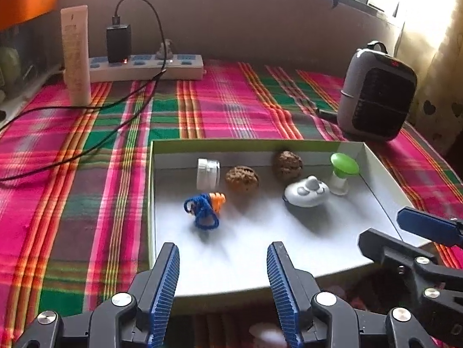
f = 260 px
To tow the power strip closer to the centre of the photo, which side of it should the rope be tied to, right or left? Answer in JSON. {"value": "right"}
Suppose I rotate this shot 90° counterclockwise to make it portrait. Will the brown wrinkled walnut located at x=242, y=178 sit higher or lower in the frame than the power strip? Answer in JSON. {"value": "higher"}
With equal real widths, which would appear narrower in the image: the power strip or the brown wrinkled walnut? Answer in JSON. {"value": "the power strip"}
Suppose a depth-based mist overlay is applied to the picture. Which of the power strip or the brown wrinkled walnut would be hidden less by the mist? Answer in JSON. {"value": "the brown wrinkled walnut"}
